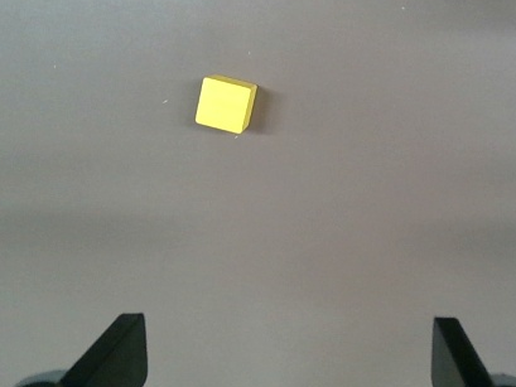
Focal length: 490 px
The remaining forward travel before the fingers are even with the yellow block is 350 mm.
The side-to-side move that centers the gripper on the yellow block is 88 mm left.
